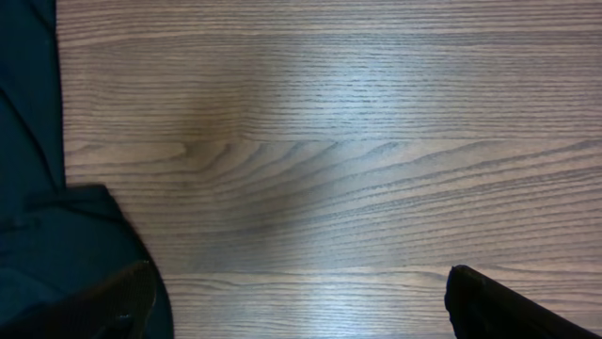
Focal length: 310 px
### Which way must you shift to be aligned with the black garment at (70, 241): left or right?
left

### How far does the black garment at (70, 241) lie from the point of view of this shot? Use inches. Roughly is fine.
about 10 inches

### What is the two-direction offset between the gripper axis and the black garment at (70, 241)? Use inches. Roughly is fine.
left 8 inches; down 4 inches

